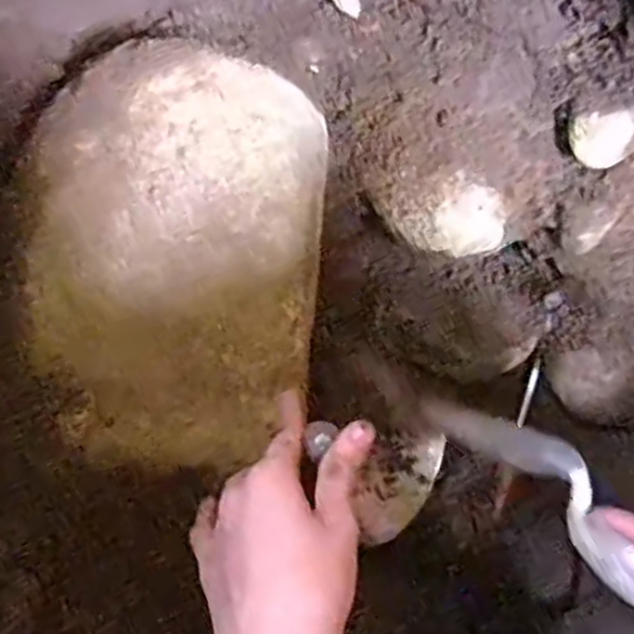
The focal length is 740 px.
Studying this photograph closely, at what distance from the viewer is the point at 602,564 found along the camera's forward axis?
479 mm

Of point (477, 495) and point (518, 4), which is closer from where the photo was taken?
point (518, 4)

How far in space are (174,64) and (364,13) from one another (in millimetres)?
207

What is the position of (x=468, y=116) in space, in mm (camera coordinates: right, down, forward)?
(120, -159, 583)

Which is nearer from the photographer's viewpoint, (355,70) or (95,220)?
(95,220)

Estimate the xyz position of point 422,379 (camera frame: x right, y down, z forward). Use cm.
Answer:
(9.5, 5.6, 66.5)

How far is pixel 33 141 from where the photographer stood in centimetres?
49.3

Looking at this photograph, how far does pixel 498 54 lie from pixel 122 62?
298 mm

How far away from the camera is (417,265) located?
2.283ft

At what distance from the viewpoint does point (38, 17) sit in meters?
0.530

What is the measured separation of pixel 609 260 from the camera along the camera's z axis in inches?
25.60

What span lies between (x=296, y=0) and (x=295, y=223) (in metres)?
0.242

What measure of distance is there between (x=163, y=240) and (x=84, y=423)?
0.154m

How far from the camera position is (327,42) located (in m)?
0.611

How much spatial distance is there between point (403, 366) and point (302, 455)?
0.953 ft

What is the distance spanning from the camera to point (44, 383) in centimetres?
52.4

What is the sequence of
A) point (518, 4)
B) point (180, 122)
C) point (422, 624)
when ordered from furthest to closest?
point (422, 624)
point (518, 4)
point (180, 122)

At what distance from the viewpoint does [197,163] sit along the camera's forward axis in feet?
1.551

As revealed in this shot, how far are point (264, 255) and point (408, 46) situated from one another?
24.3cm

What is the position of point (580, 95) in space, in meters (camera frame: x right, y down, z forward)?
(0.208, -0.175, 0.576)

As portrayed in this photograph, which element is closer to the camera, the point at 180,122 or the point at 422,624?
the point at 180,122

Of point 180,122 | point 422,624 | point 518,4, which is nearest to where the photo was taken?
point 180,122

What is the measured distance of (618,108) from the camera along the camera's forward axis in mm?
562
